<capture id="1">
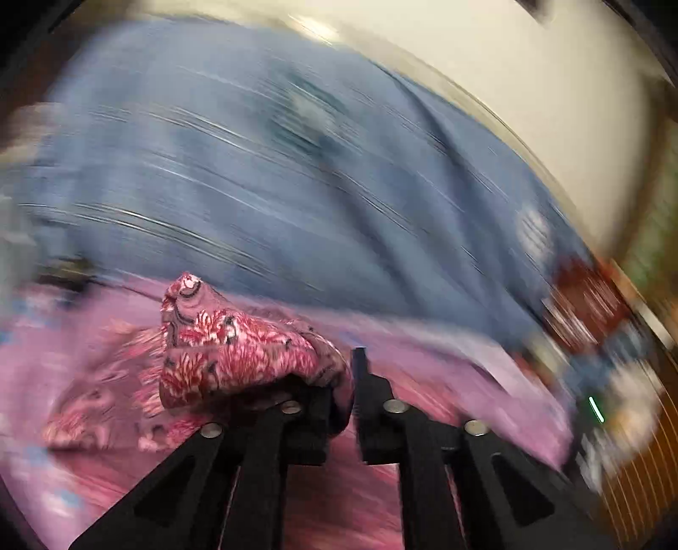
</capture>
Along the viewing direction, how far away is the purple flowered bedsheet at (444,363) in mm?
~349 mm.
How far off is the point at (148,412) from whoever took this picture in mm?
~152 mm.
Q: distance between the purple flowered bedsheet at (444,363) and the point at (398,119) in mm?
~328 mm.
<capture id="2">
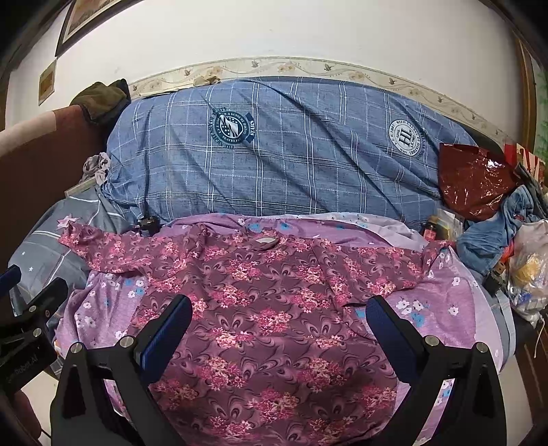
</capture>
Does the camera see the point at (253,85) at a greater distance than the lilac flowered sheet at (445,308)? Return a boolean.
True
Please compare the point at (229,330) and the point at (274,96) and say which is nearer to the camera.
The point at (229,330).
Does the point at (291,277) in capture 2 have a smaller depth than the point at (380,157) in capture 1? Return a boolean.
False
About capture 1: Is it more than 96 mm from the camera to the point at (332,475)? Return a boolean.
True
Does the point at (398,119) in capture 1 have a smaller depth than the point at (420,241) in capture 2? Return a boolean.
True
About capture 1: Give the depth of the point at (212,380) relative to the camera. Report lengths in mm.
~77 mm.
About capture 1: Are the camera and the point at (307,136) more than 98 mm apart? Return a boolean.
True
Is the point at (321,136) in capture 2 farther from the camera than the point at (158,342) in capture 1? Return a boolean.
True
